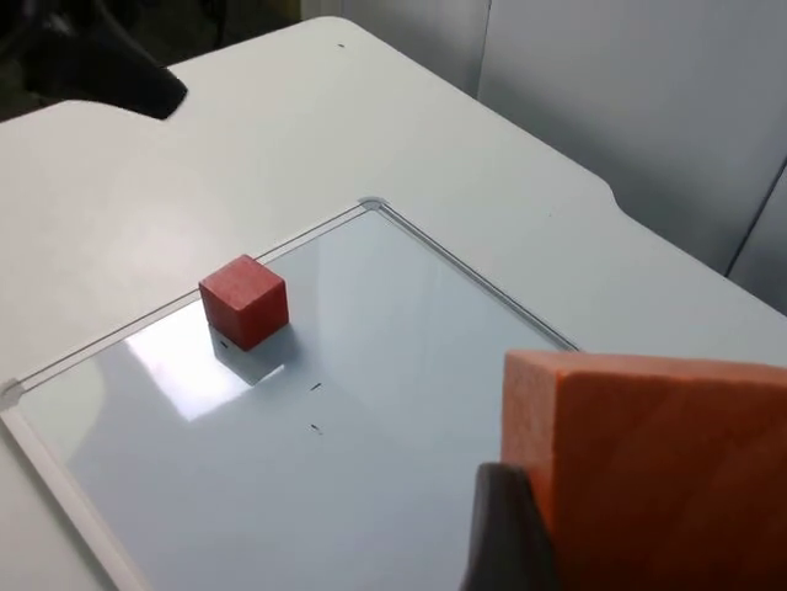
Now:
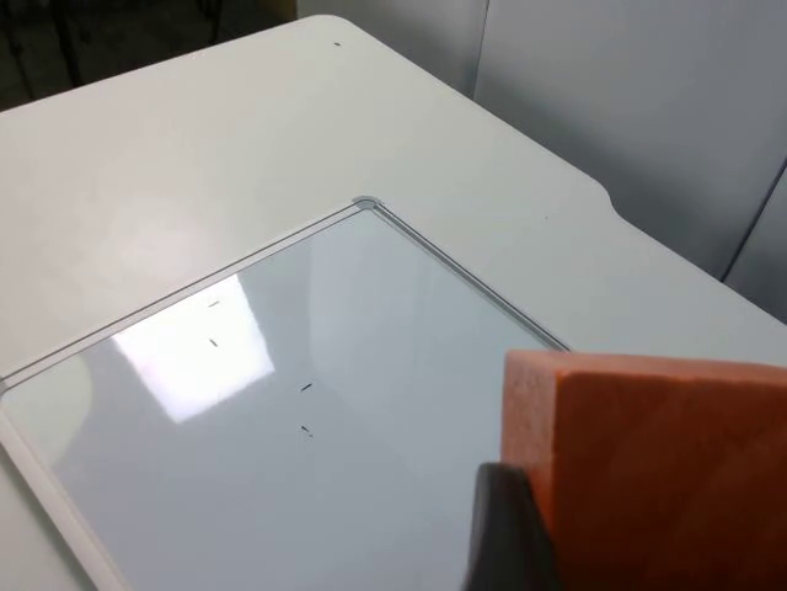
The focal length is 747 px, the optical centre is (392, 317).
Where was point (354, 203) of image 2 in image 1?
[360, 204]
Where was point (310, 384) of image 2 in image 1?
[319, 384]
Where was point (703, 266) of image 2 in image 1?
[708, 262]
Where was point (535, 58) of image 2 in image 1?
[538, 57]
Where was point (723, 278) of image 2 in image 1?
[727, 273]
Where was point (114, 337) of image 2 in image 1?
[128, 340]
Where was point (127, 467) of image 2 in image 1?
[141, 466]
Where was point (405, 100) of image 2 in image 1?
[409, 100]
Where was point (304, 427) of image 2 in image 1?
[314, 426]
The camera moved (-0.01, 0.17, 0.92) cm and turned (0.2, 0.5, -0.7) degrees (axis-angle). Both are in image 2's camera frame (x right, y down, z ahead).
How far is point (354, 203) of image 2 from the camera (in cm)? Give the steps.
In image 1: (360, 204)
Lens distortion: small
Corrected for the turn = (360, 204) rotated by (-0.2, -0.5, 0.7) degrees = (355, 206)
Disparity in y = 206 - 203 = 3 px, too small to triangulate
Depth by eye ≈ 75.2 cm
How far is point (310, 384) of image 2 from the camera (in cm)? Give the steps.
In image 1: (319, 384)
Lens distortion: small
Corrected for the turn = (319, 384) rotated by (-0.2, -0.5, 0.7) degrees = (312, 386)
Disparity in x = 312 - 310 = 2 px, too small to triangulate
Depth by eye ≈ 59.1 cm
